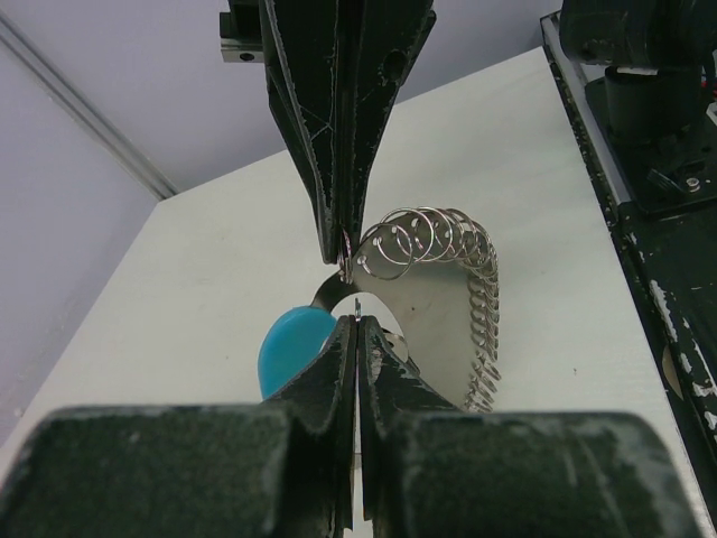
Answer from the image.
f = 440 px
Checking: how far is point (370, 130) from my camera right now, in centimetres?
I'd say 14.6 centimetres.
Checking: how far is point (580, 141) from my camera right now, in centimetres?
I'd say 40.8 centimetres.
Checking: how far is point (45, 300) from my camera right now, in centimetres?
I'd say 63.5 centimetres.
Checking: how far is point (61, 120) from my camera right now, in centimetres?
I'd say 71.8 centimetres.
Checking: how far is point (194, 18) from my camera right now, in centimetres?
I'd say 63.2 centimetres.
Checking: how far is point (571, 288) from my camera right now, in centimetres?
I'd say 31.5 centimetres.
